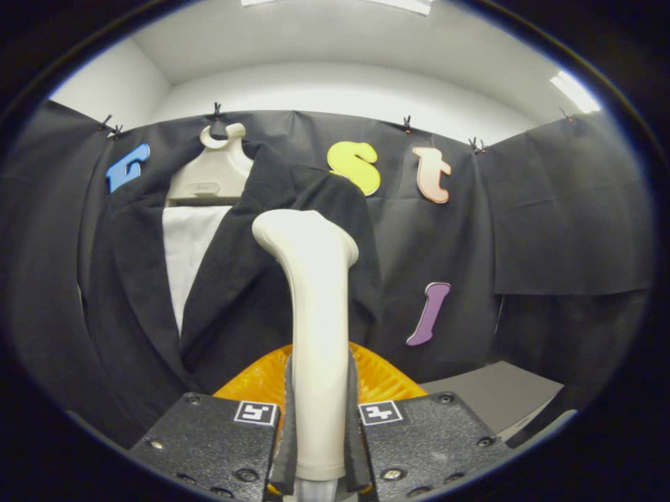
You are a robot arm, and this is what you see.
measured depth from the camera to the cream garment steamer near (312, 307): 11.2 centimetres
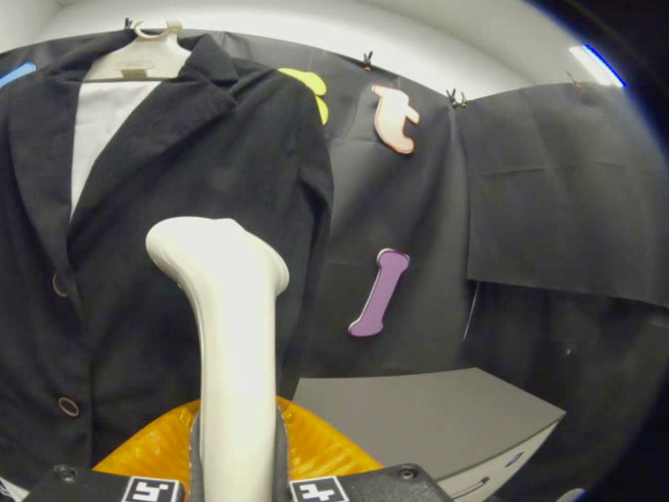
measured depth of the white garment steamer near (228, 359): 9.9 centimetres
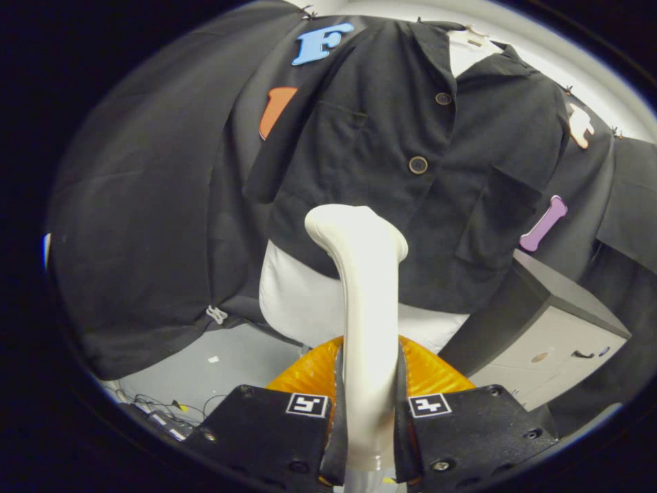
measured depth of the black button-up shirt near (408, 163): 22.9 centimetres
